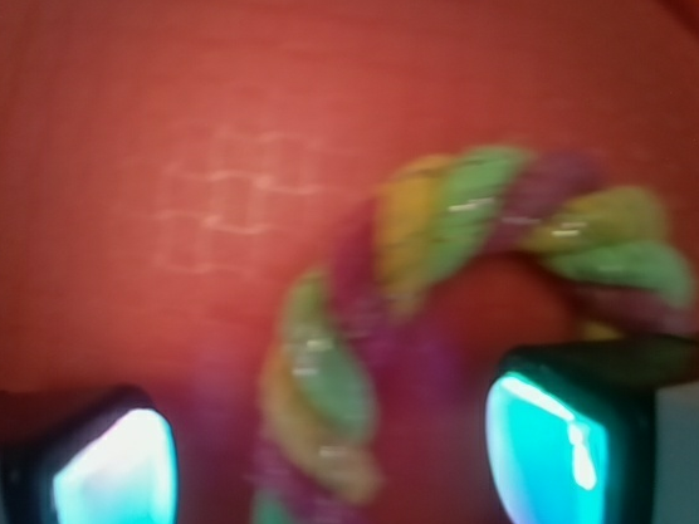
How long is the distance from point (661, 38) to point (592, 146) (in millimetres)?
30

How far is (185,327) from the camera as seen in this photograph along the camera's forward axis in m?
0.072

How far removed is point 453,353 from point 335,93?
5.2 cm

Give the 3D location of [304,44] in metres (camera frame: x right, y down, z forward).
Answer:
(-0.008, -0.040, 0.075)

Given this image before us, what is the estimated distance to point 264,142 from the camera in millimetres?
74

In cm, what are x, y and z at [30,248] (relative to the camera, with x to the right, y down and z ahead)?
(-5.8, -0.3, 7.0)

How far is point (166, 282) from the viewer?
2.84 inches

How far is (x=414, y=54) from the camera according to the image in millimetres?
76

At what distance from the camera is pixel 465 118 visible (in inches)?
3.02

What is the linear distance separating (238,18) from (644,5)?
82mm

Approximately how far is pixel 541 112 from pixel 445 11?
0.026 metres

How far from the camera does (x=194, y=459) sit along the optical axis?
0.235ft

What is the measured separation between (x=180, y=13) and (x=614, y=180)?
0.287ft

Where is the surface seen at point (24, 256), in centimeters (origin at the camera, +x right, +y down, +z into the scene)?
(-5.9, -0.1, 7.0)

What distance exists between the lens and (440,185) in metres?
0.063

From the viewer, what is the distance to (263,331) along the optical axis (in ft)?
0.240

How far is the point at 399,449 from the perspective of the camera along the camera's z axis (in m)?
0.074

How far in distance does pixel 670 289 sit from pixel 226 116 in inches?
3.14
